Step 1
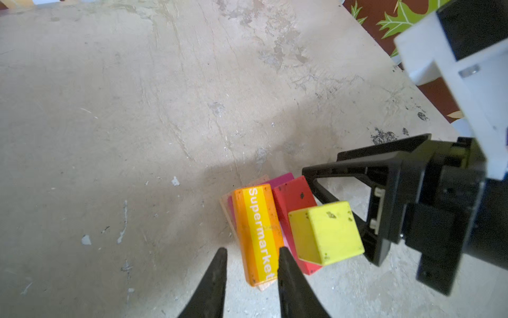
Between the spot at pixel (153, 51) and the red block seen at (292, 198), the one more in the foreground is the red block seen at (292, 198).
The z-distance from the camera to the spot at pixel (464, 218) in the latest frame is 8 cm.
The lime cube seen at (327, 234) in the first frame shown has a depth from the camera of 10 cm.
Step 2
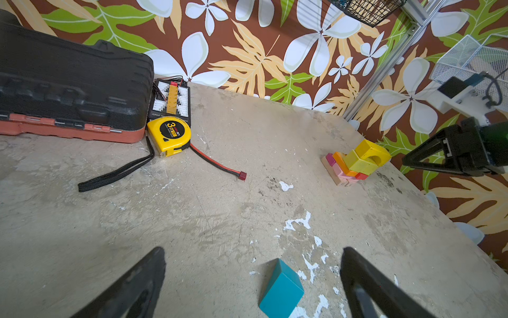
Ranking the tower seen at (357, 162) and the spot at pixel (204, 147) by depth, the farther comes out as the tower seen at (357, 162).
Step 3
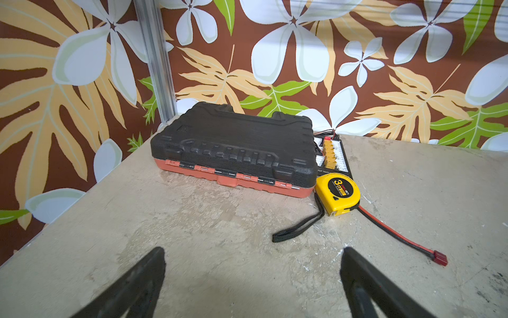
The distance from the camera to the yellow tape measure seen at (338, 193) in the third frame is 26 cm.
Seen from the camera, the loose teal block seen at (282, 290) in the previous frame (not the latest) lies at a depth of 19 cm.
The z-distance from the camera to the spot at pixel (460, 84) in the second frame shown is 28 cm.
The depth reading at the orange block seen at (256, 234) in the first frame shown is 12 cm.
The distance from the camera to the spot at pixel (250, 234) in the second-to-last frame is 24 cm.
